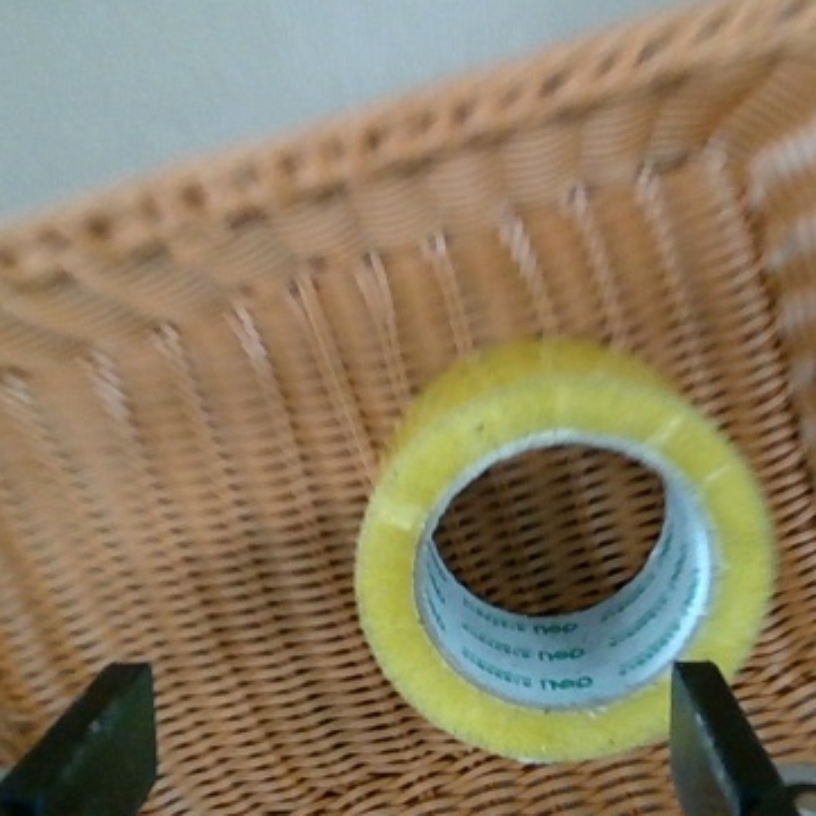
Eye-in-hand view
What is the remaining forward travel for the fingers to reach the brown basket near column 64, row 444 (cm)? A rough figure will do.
About 11 centimetres along the axis.
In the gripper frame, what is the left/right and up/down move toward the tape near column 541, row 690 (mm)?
Move the gripper 30 millimetres right and 41 millimetres down.
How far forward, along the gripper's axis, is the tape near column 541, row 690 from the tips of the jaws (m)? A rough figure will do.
Estimated 0.08 metres.
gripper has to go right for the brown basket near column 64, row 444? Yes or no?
no
